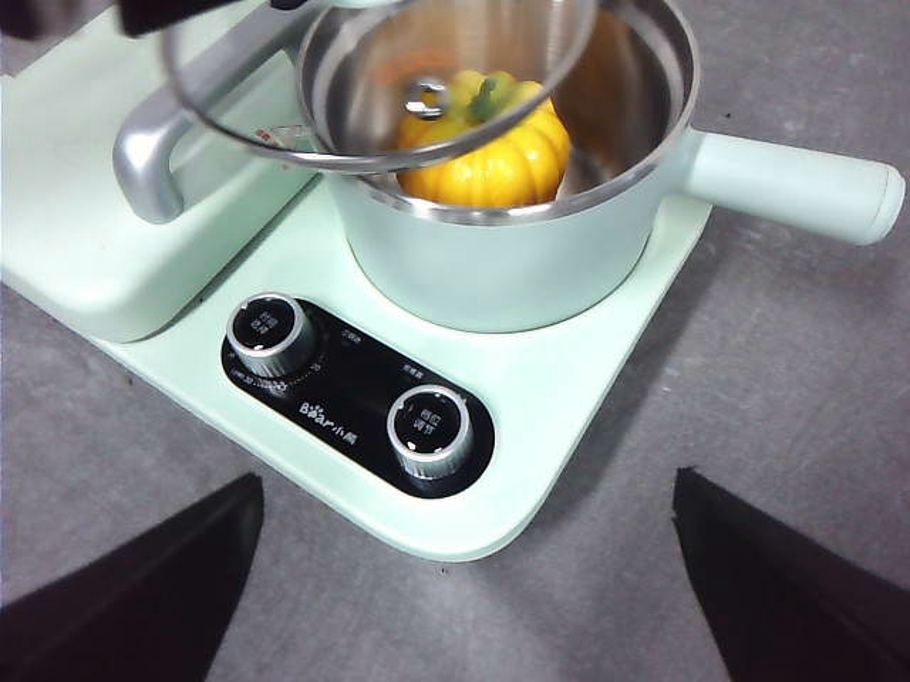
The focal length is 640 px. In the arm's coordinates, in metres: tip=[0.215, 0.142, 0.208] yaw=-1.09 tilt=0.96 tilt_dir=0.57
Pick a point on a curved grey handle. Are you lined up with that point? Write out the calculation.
Curved grey handle: at (150, 134)
Going straight down, the gripper lands at: (512, 647)
Error right in the picture ~ -0.139 m
Error up in the picture ~ 0.174 m
Picture right, in the arm's axes = (cos(yaw), sin(yaw)) = (cos(-1.09), sin(-1.09)) = (0.462, -0.887)
Picture up, in the arm's axes = (-sin(yaw), cos(yaw)) = (0.887, 0.462)
Move = error right * picture right + error up * picture up = -0.139 * (0.462, -0.887) + 0.174 * (0.887, 0.462) = (0.090, 0.204) m
New position = tip + move = (0.215, 0.142) + (0.090, 0.204) = (0.305, 0.346) m
Length of the move = sqrt(0.090**2 + 0.204**2) = 0.223 m
Lined up (within 0.02 m)? 0.223 >= 0.02, so no
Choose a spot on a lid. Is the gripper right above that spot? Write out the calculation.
Lid: at (408, 84)
Going straight down, the gripper lands at: (512, 647)
Error right in the picture ~ -0.039 m
Error up in the picture ~ 0.227 m
Picture right, in the arm's axes = (cos(yaw), sin(yaw)) = (cos(-1.09), sin(-1.09)) = (0.462, -0.887)
Picture up, in the arm's axes = (-sin(yaw), cos(yaw)) = (0.887, 0.462)
Move = error right * picture right + error up * picture up = -0.039 * (0.462, -0.887) + 0.227 * (0.887, 0.462) = (0.183, 0.139) m
New position = tip + move = (0.215, 0.142) + (0.183, 0.139) = (0.398, 0.281) m
Length of the move = sqrt(0.183**2 + 0.139**2) = 0.230 m
Lined up (within 0.02 m)? 0.230 >= 0.02, so no
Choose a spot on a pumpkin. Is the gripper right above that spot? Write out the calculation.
Pumpkin: at (516, 169)
Going straight down, the gripper lands at: (512, 647)
Error right in the picture ~ 0.011 m
Error up in the picture ~ 0.169 m
Picture right, in the arm's axes = (cos(yaw), sin(yaw)) = (cos(-1.09), sin(-1.09)) = (0.462, -0.887)
Picture up, in the arm's axes = (-sin(yaw), cos(yaw)) = (0.887, 0.462)
Move = error right * picture right + error up * picture up = 0.011 * (0.462, -0.887) + 0.169 * (0.887, 0.462) = (0.155, 0.068) m
New position = tip + move = (0.215, 0.142) + (0.155, 0.068) = (0.370, 0.210) m
Length of the move = sqrt(0.155**2 + 0.068**2) = 0.169 m
Lined up (within 0.02 m)? 0.169 >= 0.02, so no
